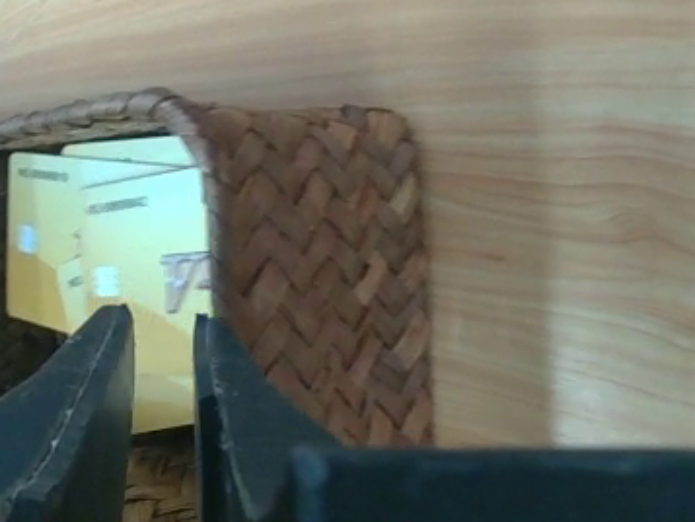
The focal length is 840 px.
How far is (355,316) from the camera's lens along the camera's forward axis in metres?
0.19

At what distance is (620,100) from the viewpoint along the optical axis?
0.19m

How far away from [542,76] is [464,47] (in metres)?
0.02

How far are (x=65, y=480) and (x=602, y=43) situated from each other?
152 mm

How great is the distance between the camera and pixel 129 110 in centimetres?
16.1

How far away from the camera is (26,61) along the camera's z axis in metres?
0.30

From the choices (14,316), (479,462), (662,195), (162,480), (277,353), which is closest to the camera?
(479,462)

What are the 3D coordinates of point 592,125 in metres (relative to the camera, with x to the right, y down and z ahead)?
(0.052, -0.030, 0.194)

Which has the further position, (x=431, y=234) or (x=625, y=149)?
(x=431, y=234)

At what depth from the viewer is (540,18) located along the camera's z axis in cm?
19.8

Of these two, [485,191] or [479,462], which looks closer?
[479,462]

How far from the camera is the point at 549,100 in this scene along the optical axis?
19.9 centimetres

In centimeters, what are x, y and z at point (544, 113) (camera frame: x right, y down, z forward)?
(4.3, -3.4, 19.9)

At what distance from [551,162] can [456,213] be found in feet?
0.08

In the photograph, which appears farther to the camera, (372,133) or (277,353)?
(372,133)

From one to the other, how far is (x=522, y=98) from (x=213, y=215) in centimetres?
8.7

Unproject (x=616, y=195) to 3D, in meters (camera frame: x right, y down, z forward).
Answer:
(0.057, -0.014, 0.193)

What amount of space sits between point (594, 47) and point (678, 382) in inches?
2.88

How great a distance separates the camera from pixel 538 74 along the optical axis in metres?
0.20

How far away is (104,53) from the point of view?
0.27 meters

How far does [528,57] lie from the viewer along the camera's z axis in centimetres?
20.0

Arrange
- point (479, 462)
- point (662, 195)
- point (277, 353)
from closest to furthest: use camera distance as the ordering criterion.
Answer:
1. point (479, 462)
2. point (277, 353)
3. point (662, 195)

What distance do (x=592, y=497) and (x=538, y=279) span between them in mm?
170
